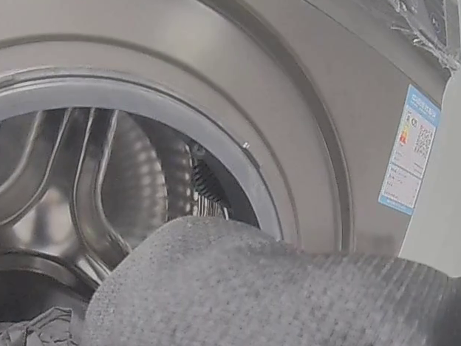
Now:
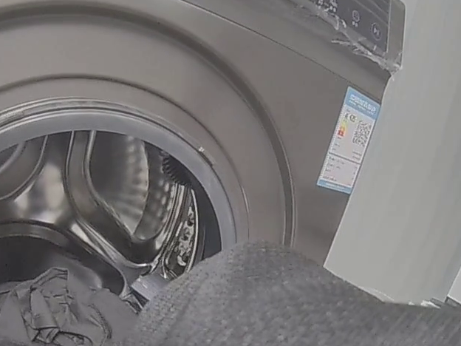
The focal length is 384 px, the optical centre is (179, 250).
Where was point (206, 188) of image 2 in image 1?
[250, 197]
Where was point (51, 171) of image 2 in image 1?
[57, 194]
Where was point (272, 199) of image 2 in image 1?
[328, 217]
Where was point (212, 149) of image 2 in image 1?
[258, 147]
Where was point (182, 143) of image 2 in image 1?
[221, 135]
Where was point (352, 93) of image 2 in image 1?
[413, 92]
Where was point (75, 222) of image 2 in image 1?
[83, 256]
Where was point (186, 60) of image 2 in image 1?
[228, 29]
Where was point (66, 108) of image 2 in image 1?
[72, 76]
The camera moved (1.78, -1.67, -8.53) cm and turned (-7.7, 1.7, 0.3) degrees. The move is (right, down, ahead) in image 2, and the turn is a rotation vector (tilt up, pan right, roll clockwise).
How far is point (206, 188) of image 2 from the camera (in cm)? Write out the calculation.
Match in image 1: (250, 197)
Lens distortion: small
Without the rotation = (250, 197) rotated by (7.7, -1.7, -0.3) degrees = (240, 143)
Parallax in y = 143 − 188 = -45 px
Pixels from centre = 143 − 250 = -107 px
Depth = (focal length × move down − pixels from centre × move ahead) ÷ parallax = (384 × (-1.67) − (-107) × (-8.53)) ÷ (-45) = (-641.28 − 912.71) ÷ (-45) = -1553.99 ÷ (-45) = 34.5 cm
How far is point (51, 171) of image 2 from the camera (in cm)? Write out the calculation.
Match in image 1: (57, 194)
Lens distortion: too large to triangulate
Depth by eye ≈ 54.3 cm
